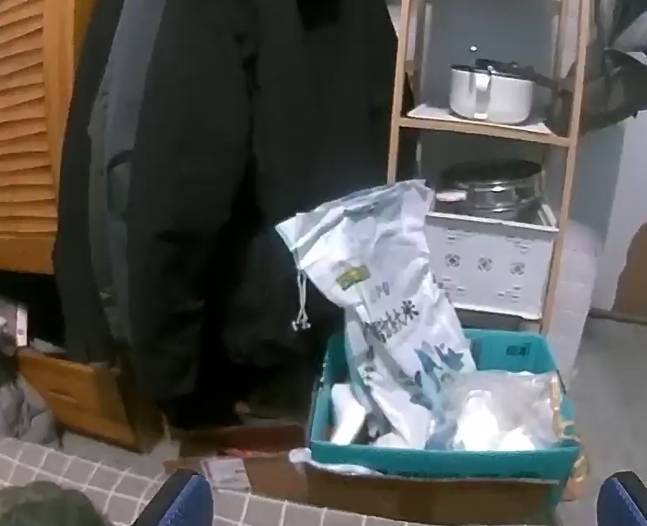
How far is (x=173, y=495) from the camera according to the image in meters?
0.092

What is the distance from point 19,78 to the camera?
2.487 ft

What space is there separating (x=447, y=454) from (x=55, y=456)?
0.487 metres

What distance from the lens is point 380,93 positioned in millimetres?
862

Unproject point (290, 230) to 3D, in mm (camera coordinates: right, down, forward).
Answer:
(-41, -40, 623)

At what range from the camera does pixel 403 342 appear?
0.657 m

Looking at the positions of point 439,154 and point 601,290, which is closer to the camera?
point 439,154

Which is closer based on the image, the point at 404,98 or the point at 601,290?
the point at 404,98

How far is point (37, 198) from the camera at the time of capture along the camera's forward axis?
84.0cm

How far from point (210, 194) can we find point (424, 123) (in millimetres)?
358

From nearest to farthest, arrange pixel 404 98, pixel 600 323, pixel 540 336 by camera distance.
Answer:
1. pixel 540 336
2. pixel 404 98
3. pixel 600 323

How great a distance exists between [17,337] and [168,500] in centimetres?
117.5

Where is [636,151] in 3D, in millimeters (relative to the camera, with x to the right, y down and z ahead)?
(955, -388, 1349)

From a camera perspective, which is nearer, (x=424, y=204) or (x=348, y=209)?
(x=348, y=209)

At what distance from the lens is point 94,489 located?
19.26 inches

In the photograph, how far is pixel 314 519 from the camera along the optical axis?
44.4 cm

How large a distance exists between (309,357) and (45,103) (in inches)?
24.98

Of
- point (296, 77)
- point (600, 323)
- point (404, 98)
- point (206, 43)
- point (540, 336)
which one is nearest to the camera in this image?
point (206, 43)

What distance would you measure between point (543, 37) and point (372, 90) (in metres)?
0.410

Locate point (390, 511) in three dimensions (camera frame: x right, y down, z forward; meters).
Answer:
(0.083, 0.330, 0.616)

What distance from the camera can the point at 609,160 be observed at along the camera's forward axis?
38.63 inches

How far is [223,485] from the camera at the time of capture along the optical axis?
811 mm

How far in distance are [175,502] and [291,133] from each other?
2.080 ft
